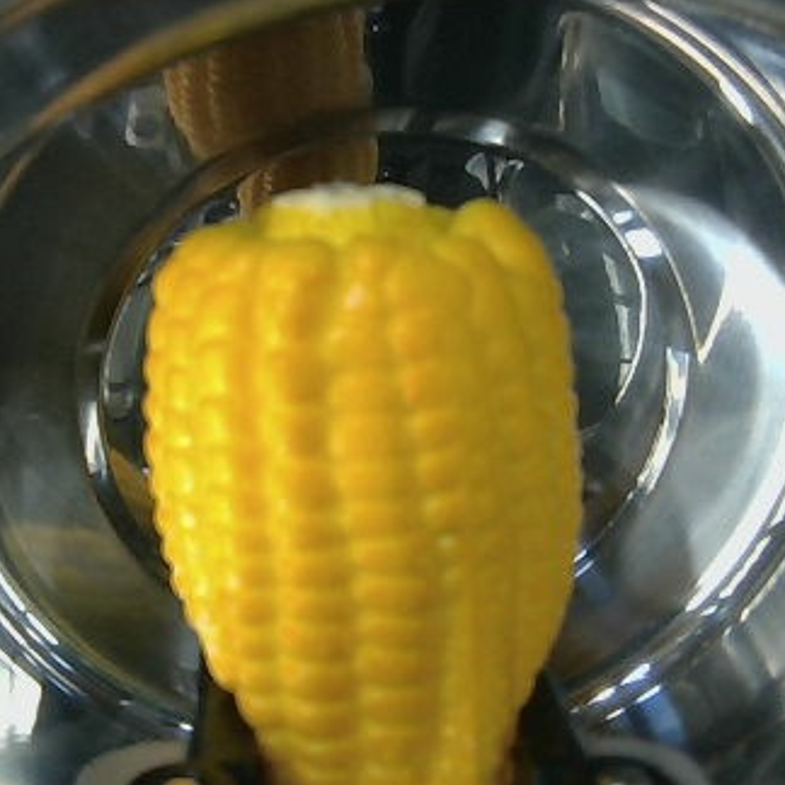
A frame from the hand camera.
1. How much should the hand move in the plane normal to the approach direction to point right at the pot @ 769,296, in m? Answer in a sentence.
The sideways and vertical offset from the gripper's axis to the pot @ 769,296 is 0.090 meters to the right and 0.048 meters up.
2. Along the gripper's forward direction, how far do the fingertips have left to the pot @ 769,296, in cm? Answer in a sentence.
The along-axis distance from the fingertips to the pot @ 769,296 works out to 7.8 centimeters.
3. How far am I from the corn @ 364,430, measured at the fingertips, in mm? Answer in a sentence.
The straight-line distance between the gripper tips and the corn @ 364,430 is 58 millimeters.
